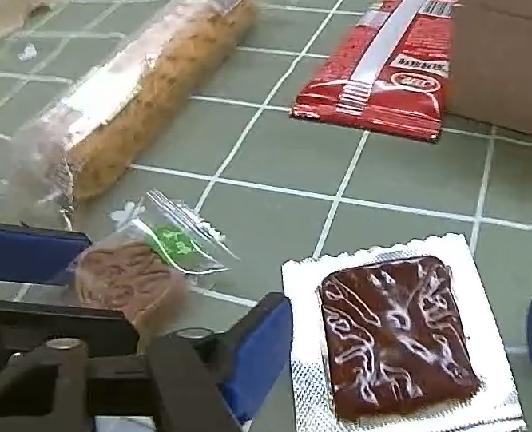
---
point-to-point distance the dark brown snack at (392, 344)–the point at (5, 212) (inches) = 6.8
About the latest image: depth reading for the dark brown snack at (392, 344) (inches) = 6.4
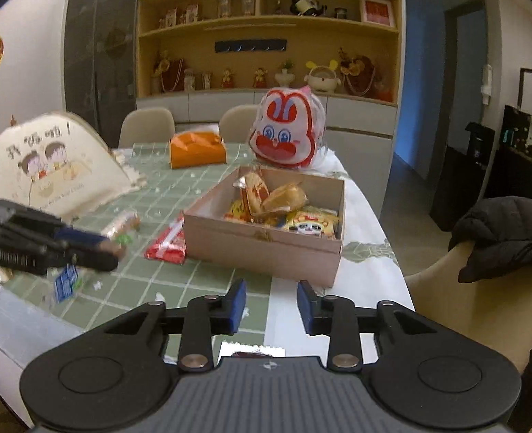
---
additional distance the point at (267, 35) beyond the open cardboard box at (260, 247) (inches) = 43.6
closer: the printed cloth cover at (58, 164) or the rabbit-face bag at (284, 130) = printed cloth cover
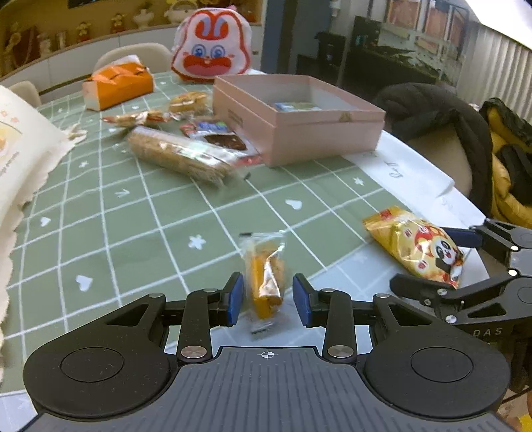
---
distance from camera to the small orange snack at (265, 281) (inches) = 5.6
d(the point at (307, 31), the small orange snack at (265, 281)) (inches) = 122.8
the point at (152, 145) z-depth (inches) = 10.0
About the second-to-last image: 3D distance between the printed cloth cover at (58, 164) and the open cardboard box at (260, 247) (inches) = 18.5
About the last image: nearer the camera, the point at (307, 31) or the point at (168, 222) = point at (168, 222)
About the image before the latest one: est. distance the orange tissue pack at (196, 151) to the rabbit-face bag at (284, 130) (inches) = 9.4
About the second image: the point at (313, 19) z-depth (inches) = 44.7
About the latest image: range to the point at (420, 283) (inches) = 6.0
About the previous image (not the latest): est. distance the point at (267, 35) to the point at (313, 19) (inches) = 15.3
